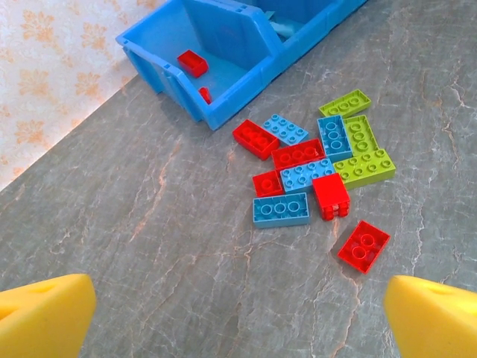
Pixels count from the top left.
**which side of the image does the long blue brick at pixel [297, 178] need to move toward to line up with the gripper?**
left

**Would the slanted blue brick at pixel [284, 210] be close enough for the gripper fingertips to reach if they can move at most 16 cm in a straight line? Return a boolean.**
False

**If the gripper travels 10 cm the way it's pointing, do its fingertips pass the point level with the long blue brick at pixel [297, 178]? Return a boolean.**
False

